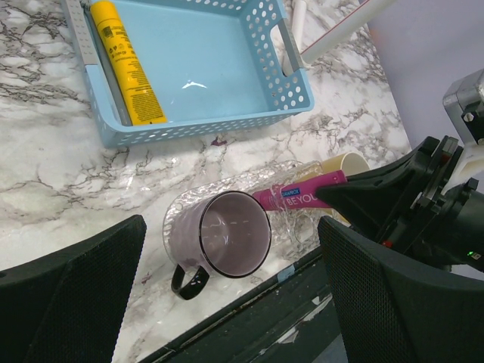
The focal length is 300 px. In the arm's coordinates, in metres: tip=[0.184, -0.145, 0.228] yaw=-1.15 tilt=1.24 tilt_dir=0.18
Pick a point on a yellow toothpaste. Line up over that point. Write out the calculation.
Yellow toothpaste: pixel (145, 111)
Spot straight below the gripper: (124, 249)
Error right in the picture ~ 0.002 m
Error up in the picture ~ 0.161 m
Picture right, in the arm's axes = (cos(yaw), sin(yaw)) = (cos(-1.15), sin(-1.15)) = (0.408, -0.913)
Picture up, in the arm's axes = (-sin(yaw), cos(yaw)) = (0.913, 0.408)
Move = error right * picture right + error up * picture up = 0.002 * (0.408, -0.913) + 0.161 * (0.913, 0.408) = (0.148, 0.064) m
Target = tip + move = (0.184, -0.145) + (0.148, 0.064) = (0.332, -0.081) m
Distance to move = sqrt(0.148**2 + 0.064**2) = 0.161 m
Lined up to begin with (within 0.02 m)? 0.161 >= 0.02, so no
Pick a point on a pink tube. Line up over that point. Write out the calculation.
Pink tube: pixel (298, 196)
Spot straight below the gripper: (124, 249)
Error right in the picture ~ 0.164 m
Error up in the picture ~ 0.061 m
Picture right, in the arm's axes = (cos(yaw), sin(yaw)) = (cos(-1.15), sin(-1.15)) = (0.408, -0.913)
Picture up, in the arm's axes = (-sin(yaw), cos(yaw)) = (0.913, 0.408)
Move = error right * picture right + error up * picture up = 0.164 * (0.408, -0.913) + 0.061 * (0.913, 0.408) = (0.123, -0.125) m
Target = tip + move = (0.184, -0.145) + (0.123, -0.125) = (0.307, -0.270) m
Distance to move = sqrt(0.123**2 + (-0.125)**2) = 0.175 m
Lined up to begin with (within 0.02 m)? 0.175 >= 0.02, so no
